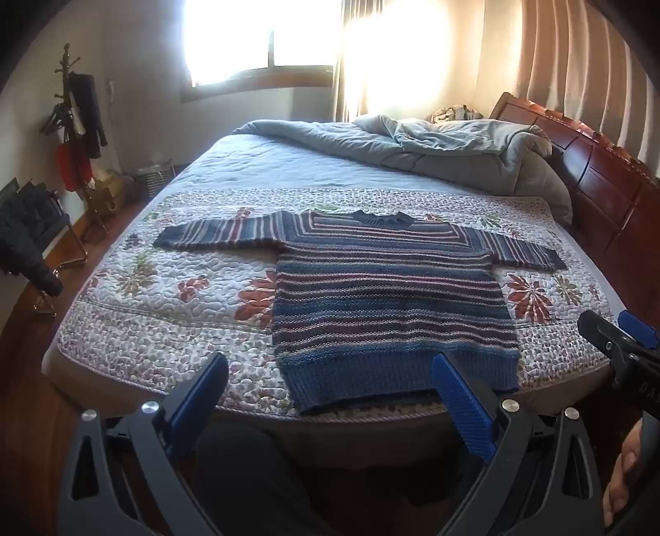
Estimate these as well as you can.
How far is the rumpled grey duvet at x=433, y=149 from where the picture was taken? 0.908 metres
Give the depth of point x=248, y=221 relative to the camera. 0.644 metres
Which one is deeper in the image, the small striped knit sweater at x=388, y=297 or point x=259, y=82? point x=259, y=82
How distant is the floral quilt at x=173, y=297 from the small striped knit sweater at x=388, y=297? 0.415 metres
